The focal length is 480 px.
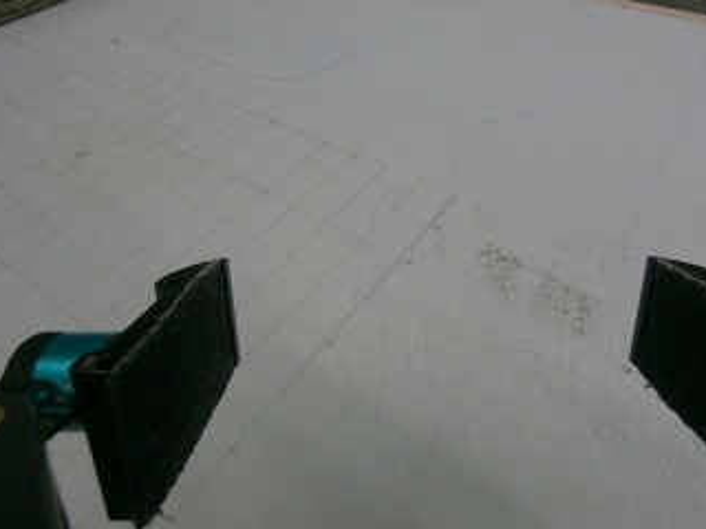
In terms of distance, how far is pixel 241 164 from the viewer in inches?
9.80

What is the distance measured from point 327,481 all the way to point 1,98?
32.1cm

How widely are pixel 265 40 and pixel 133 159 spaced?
0.477ft

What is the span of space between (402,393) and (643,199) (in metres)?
0.147

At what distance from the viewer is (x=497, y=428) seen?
14.8 centimetres

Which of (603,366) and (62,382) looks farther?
(603,366)

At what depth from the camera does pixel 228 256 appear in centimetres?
20.7

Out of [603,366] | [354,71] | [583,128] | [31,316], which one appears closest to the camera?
[603,366]

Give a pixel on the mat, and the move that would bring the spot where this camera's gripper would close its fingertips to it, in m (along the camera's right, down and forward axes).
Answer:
(413, 133), offset (0.017, -0.077, 0.145)

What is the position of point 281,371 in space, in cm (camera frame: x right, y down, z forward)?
(-2.5, 3.7, 16.8)

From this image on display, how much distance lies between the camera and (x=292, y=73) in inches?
12.18

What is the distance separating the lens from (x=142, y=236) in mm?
219

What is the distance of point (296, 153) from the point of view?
0.252m

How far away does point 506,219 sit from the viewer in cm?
20.9

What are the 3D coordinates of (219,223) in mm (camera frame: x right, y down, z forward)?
(-60, -18, 220)

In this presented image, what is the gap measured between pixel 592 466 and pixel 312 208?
0.495ft

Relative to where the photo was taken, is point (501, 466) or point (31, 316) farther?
point (31, 316)

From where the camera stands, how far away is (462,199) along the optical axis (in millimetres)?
220
